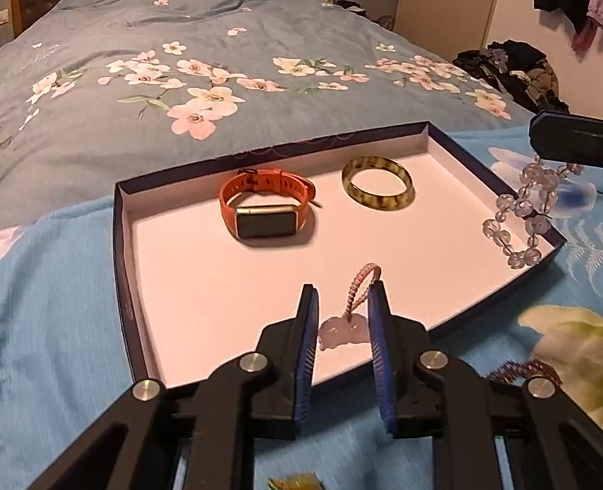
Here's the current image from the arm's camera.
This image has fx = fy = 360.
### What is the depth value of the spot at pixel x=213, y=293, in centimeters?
approx. 22.0 cm

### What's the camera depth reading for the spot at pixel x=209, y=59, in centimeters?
approx. 71.8 cm

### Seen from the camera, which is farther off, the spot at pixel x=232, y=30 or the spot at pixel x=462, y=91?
the spot at pixel x=232, y=30

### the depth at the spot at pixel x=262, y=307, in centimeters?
approx. 21.6 cm

